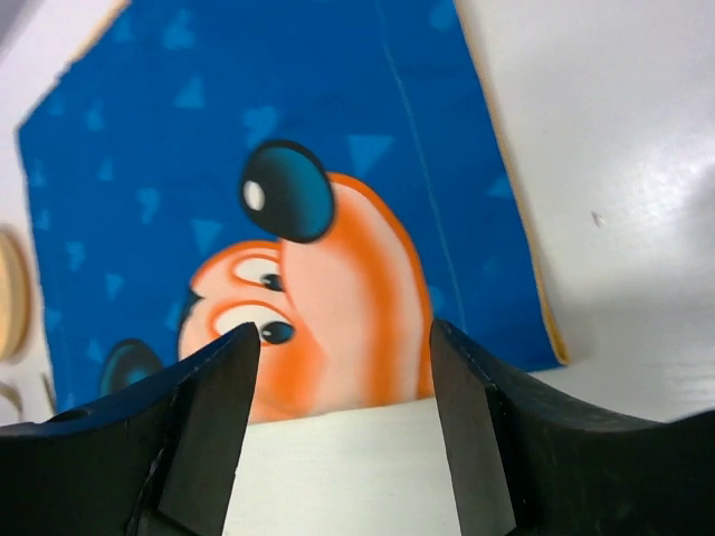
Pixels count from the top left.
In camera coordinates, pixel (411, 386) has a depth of 26.3 cm.
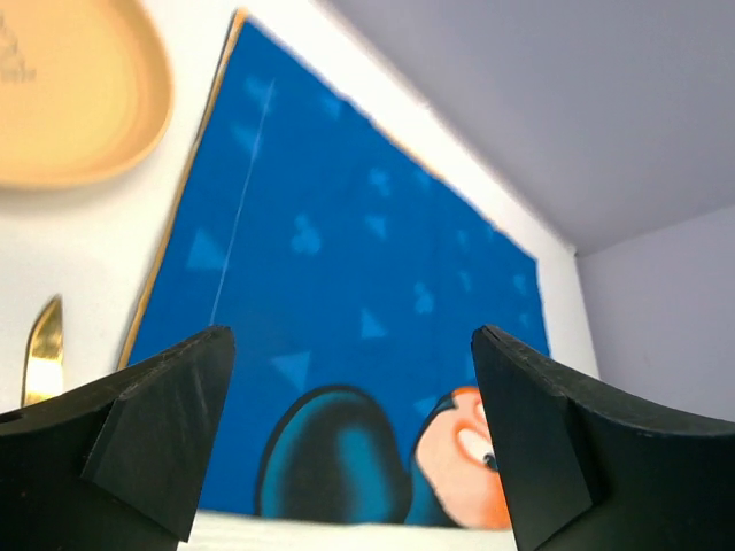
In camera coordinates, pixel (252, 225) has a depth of 34.0 cm.
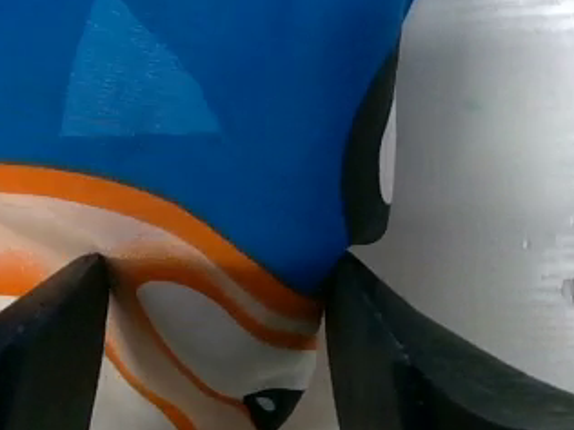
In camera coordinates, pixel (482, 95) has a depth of 15.5 cm.
